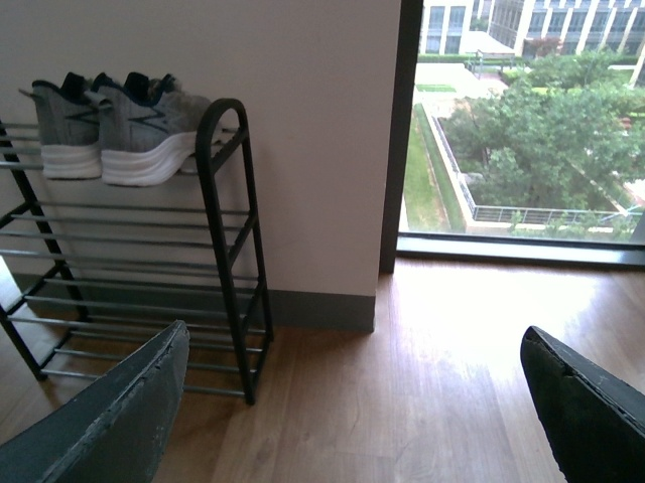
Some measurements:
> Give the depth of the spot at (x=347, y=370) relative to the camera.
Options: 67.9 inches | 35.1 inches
35.1 inches
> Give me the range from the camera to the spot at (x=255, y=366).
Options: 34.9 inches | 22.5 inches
34.9 inches
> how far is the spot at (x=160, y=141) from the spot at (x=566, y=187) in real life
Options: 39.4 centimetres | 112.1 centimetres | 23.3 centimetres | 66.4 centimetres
112.1 centimetres
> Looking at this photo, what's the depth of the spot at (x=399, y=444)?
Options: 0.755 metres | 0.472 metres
0.755 metres
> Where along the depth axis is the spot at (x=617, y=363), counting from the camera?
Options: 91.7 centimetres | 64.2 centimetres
91.7 centimetres
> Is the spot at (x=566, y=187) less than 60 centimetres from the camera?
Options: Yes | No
No
